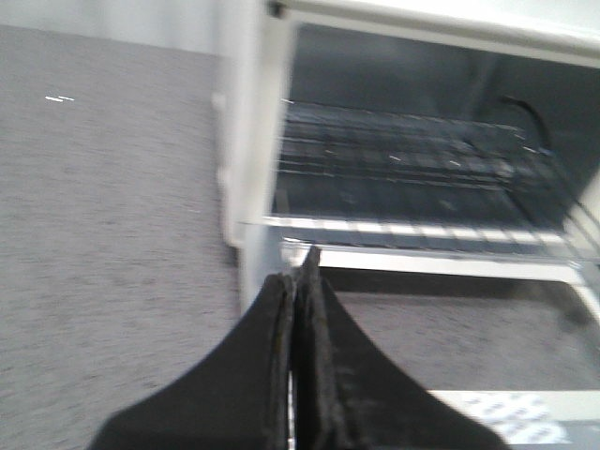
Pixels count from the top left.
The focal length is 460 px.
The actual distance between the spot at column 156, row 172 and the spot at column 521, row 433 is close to 13.5 inches.
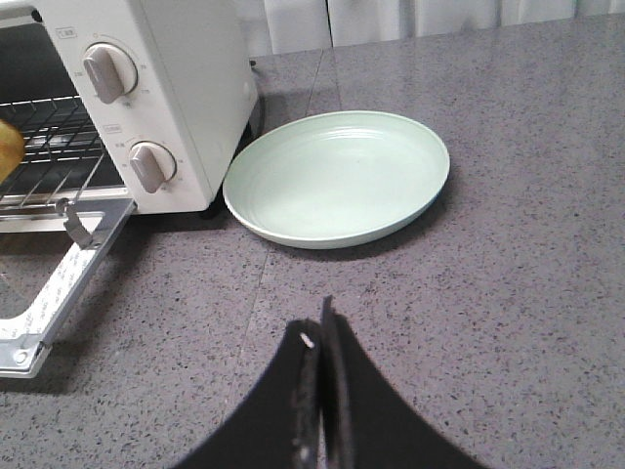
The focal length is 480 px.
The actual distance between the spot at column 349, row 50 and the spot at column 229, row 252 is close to 16.8 inches.
